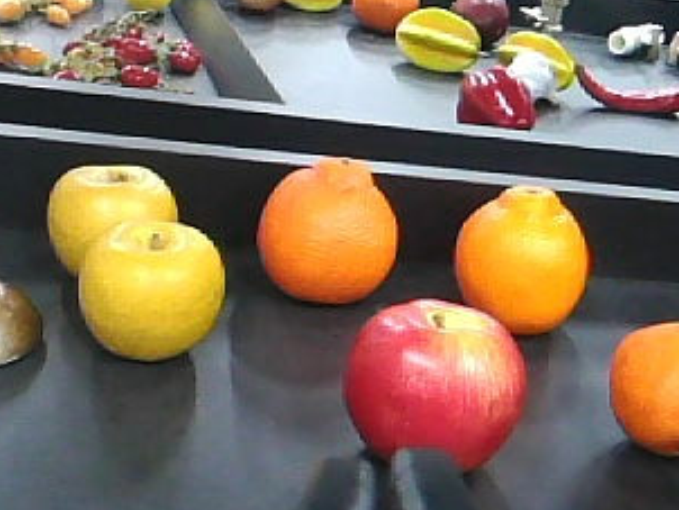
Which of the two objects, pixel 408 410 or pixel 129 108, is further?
pixel 129 108

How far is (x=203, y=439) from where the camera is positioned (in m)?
0.590

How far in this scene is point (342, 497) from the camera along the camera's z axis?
0.103 metres

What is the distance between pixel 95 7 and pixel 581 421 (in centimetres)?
91.7

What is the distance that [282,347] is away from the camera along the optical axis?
0.695 meters

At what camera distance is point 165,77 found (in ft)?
3.840

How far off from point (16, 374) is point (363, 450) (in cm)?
19.5

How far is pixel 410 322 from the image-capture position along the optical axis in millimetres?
575

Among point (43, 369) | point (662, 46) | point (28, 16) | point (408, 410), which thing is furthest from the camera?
point (662, 46)

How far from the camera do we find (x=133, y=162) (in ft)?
2.563

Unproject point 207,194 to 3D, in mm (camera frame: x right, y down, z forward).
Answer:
(-94, -43, 795)

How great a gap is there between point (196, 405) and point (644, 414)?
250 millimetres

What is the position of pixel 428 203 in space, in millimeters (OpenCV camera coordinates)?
(66, -38, 817)

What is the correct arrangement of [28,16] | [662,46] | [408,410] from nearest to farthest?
1. [408,410]
2. [28,16]
3. [662,46]

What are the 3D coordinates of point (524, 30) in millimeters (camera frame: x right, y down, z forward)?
(263, -318, 1563)

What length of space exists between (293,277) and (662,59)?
1.024 meters

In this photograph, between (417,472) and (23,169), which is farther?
(23,169)

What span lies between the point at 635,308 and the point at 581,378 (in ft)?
0.437

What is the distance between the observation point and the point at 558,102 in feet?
4.260

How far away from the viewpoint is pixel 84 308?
0.642 metres

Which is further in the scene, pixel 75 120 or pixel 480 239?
pixel 75 120

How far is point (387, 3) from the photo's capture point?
1448 mm

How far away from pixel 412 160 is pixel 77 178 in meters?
0.312
